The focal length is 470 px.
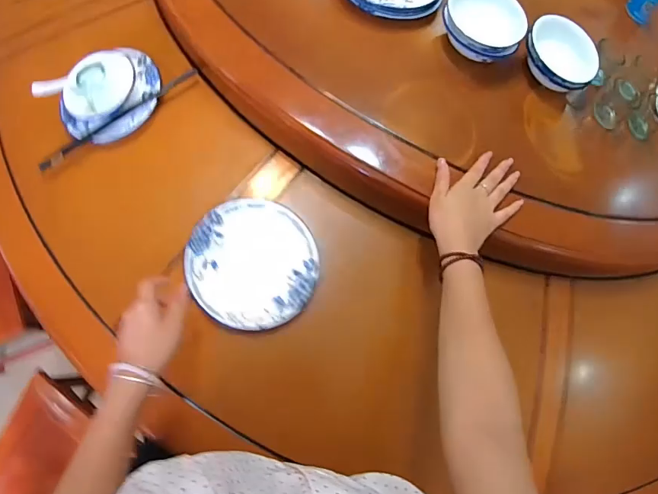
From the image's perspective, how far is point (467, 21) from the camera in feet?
1.765

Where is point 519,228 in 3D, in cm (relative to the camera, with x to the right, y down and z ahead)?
(24.0, -2.0, 55.4)

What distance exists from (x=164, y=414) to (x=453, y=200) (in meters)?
0.420

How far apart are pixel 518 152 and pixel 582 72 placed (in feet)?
0.525

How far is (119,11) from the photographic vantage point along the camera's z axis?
712mm

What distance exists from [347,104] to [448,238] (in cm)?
21.2

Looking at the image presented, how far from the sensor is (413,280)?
1.947 feet

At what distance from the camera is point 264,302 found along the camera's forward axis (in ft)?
1.832

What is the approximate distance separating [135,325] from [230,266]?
0.161m

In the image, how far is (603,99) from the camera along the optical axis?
2.003ft

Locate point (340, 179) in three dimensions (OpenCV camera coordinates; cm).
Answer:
(1.4, -8.3, 57.8)

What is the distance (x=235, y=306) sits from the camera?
0.554 meters

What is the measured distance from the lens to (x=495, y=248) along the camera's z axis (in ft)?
1.806

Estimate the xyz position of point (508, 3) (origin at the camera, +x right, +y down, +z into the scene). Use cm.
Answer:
(25.2, -31.7, 53.4)

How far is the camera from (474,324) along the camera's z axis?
0.407 m

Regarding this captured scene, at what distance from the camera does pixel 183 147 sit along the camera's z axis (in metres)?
0.599
